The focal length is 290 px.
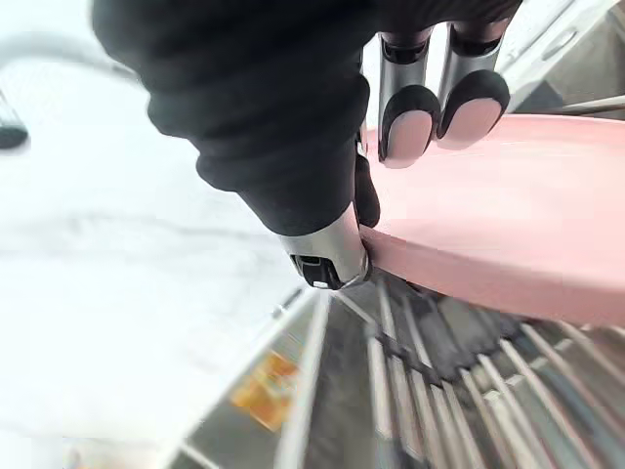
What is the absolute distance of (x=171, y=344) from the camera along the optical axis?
462 mm

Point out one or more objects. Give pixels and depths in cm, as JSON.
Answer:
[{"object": "pink cup", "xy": [488, 225], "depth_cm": 15.1}]

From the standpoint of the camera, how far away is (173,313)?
1.494ft

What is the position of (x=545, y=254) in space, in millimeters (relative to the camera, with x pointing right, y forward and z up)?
(107, 132, -4)

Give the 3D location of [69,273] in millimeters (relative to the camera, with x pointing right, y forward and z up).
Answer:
(-354, 443, -40)

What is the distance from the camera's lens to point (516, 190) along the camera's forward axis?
17.0 centimetres

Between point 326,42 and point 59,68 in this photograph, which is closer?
point 326,42

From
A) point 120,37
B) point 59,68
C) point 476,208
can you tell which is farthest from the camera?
point 59,68

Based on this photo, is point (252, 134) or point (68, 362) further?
point (68, 362)

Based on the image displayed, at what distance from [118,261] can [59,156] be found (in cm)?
15.8

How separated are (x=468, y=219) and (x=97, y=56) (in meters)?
0.455

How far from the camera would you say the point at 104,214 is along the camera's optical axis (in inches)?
16.89

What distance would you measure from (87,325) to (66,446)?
224mm

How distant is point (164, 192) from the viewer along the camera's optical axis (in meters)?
0.432

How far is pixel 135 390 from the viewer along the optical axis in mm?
474

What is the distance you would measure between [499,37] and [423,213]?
8.9cm

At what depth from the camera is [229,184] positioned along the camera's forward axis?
0.066 metres

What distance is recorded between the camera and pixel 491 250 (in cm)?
13.4
